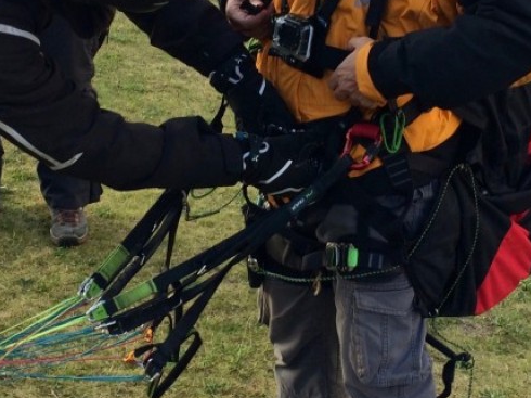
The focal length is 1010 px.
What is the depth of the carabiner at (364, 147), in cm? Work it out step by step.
Endpoints: (362, 121), (361, 171)
Actual size ≈ 14.8 cm
Size in pixels = √((362 − 361)² + (171 − 121)²) = 50 px
Distance from the camera = focal length × actual size / size in pixels = 1010 × 14.8 / 50 = 299.0 cm
